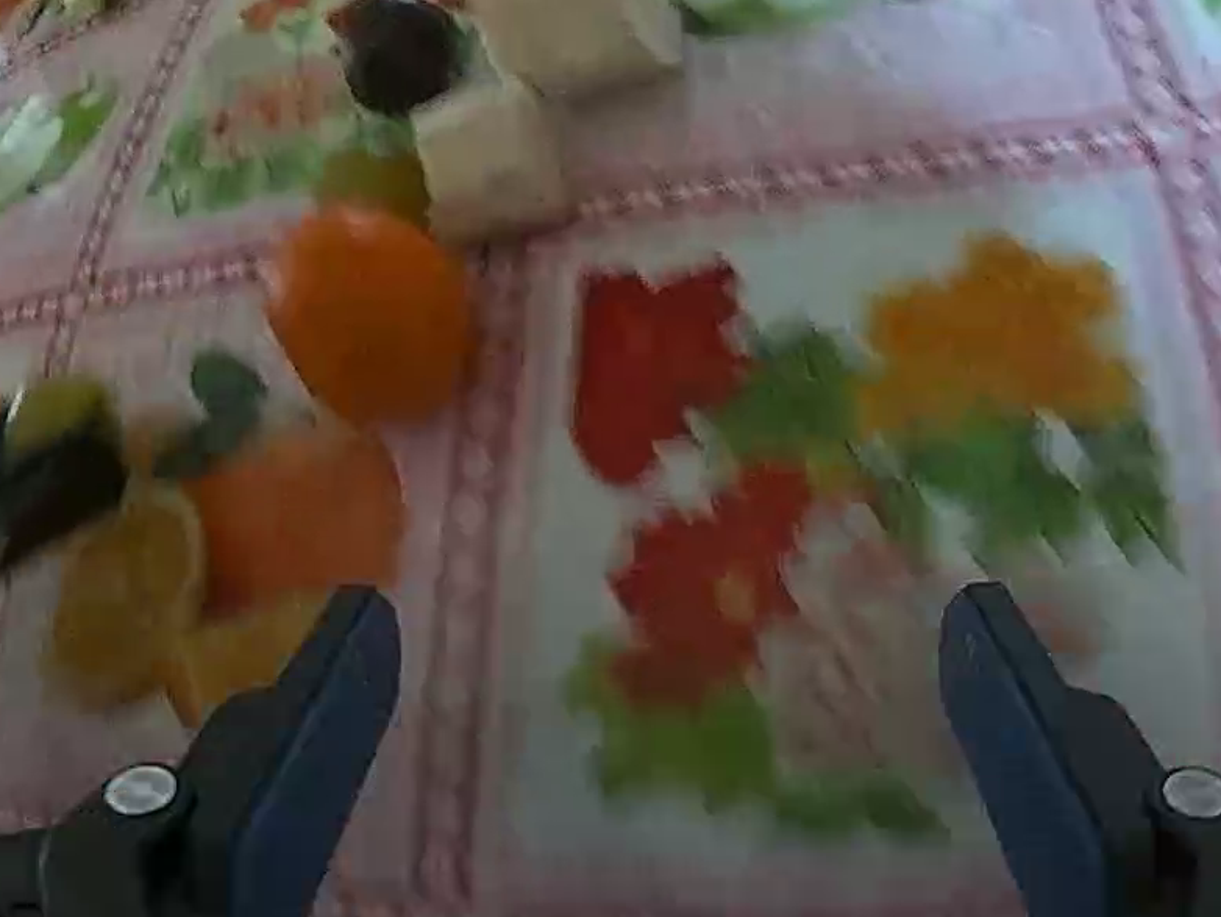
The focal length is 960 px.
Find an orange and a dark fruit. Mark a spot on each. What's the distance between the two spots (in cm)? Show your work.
Orange: pixel (367, 305), depth ≈ 14.3 cm
Dark fruit: pixel (403, 44), depth ≈ 18.8 cm
Offset across the image ≈ 5.8 cm
Depth offset = 18.8 - 14.3 = 4.5 cm
Straight-line distance = sqrt(offset across the image^2 + depth offset^2) = sqrt(5.8^2 + 4.5^2) = 7.3 cm
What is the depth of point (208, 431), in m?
0.176
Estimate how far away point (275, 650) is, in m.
0.149
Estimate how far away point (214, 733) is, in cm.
8.2
